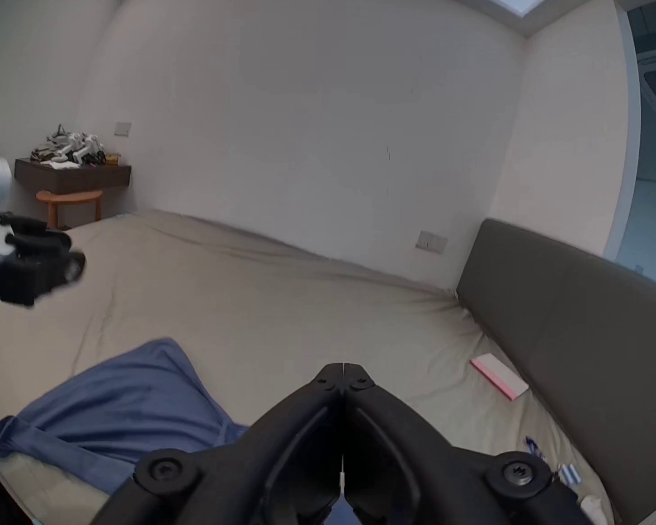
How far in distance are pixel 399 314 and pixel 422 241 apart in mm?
572

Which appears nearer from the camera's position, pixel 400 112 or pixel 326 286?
pixel 326 286

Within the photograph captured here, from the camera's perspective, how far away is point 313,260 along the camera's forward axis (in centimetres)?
131.7

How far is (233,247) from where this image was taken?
1179 mm

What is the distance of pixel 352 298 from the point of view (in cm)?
102.3

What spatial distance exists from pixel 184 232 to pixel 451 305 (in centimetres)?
142.6

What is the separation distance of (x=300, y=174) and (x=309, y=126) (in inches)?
10.60

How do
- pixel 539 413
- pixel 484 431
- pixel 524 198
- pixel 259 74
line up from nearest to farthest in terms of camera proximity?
1. pixel 484 431
2. pixel 539 413
3. pixel 524 198
4. pixel 259 74

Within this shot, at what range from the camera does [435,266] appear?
4.662 feet

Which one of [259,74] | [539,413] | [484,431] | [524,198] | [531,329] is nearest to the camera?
[484,431]

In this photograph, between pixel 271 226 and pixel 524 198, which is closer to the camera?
pixel 524 198

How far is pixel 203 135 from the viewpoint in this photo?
4.205 feet

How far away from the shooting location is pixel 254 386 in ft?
1.60

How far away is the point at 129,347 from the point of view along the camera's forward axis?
0.45 meters

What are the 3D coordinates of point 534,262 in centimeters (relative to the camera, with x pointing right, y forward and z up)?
(81.2, 79.6, -0.2)

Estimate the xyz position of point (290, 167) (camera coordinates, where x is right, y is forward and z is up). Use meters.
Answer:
(-0.207, 1.314, 0.512)

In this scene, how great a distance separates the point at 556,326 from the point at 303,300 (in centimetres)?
89.6

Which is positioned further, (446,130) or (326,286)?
(446,130)

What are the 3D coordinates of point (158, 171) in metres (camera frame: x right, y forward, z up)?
(-1.094, 1.357, 0.571)

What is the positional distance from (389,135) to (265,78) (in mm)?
768

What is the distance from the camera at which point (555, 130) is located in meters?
0.78

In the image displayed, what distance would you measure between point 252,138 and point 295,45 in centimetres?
60.3

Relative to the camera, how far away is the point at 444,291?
140.7 centimetres
